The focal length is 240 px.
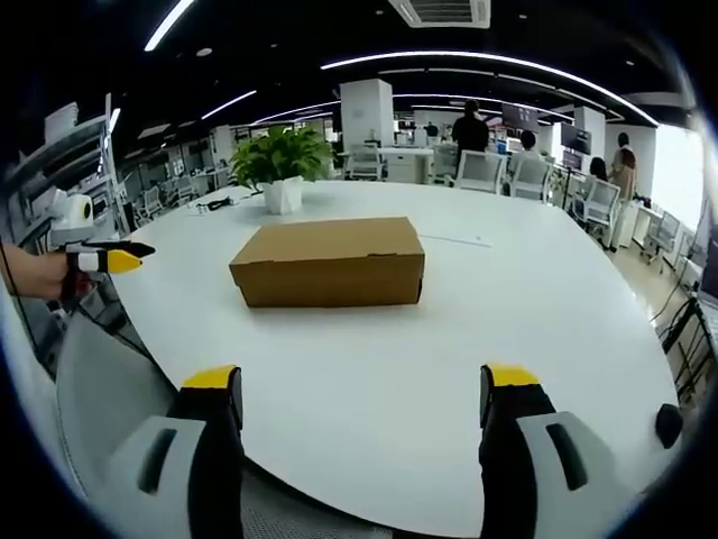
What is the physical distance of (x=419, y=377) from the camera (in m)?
0.254

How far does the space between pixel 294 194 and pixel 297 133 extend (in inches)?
9.08

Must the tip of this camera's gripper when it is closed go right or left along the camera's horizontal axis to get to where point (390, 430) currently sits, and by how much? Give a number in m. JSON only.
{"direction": "right", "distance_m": 0.020}

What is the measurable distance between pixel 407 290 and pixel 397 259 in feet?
0.193

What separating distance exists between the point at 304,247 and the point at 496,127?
665.4cm

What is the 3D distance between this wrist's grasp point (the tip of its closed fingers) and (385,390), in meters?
0.146

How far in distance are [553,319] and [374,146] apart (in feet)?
11.315

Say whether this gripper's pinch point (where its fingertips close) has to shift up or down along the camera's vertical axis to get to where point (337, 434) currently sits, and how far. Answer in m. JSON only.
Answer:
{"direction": "down", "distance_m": 0.119}

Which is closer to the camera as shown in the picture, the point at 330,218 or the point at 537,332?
the point at 537,332

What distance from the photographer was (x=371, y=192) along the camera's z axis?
0.987m

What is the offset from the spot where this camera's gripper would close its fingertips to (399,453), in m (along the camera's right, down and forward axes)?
(0.027, 0.129, 0.048)

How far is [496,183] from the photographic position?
6.278ft

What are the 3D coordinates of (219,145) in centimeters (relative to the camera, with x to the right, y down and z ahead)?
(-404.0, -343.2, 524.5)

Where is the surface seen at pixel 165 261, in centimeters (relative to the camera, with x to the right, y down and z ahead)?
(-64.2, -1.4, 58.2)

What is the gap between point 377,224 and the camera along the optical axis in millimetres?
420

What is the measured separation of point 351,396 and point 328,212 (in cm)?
64.9

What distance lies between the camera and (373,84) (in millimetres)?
4331

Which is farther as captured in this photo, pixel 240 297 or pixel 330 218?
pixel 330 218

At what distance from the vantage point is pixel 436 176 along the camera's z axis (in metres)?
2.895

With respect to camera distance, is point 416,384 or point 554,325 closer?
point 416,384

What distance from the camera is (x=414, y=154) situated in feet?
9.589

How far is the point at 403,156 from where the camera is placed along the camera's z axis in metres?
2.993

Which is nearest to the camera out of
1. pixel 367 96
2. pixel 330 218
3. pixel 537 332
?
pixel 537 332

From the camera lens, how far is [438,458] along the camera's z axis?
0.164m

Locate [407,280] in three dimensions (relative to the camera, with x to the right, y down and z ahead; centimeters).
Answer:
(6.9, 2.2, 34.3)

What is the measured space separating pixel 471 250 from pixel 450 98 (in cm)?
643.5

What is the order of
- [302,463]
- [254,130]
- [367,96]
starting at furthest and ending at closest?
[254,130]
[367,96]
[302,463]
